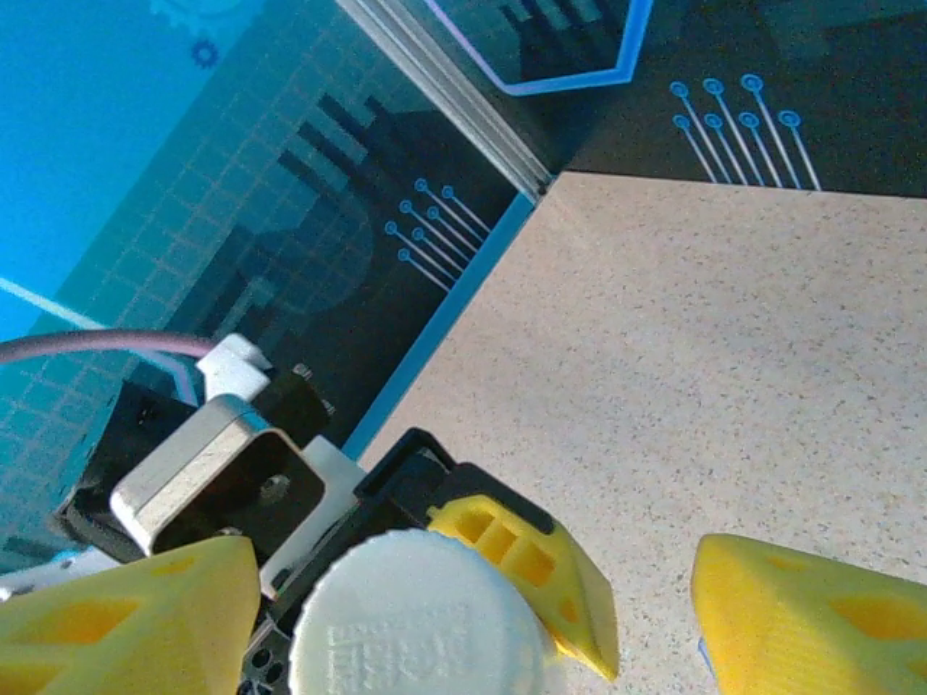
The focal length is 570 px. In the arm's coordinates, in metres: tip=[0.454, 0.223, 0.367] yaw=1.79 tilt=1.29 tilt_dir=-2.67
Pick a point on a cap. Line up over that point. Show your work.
Cap: pixel (413, 630)
Going straight down, the gripper lands at: (500, 576)
Error right in the picture ≈ -0.014 m
Error up in the picture ≈ -0.008 m
Picture right, in the arm's axes = (cos(yaw), sin(yaw)) = (cos(1.79), sin(1.79)) = (-0.217, 0.976)
Picture up, in the arm's axes = (-sin(yaw), cos(yaw)) = (-0.976, -0.217)
Move = error right * picture right + error up * picture up = -0.014 * (-0.217, 0.976) + (-0.008) * (-0.976, -0.217) = (0.011, -0.012) m
New position = tip + move = (0.454, 0.223) + (0.011, -0.012) = (0.465, 0.211) m
Distance to move = sqrt(0.011^2 + (-0.012)^2) = 0.016 m
Lined up already (within 0.02 m)? 0.016 < 0.02, so yes
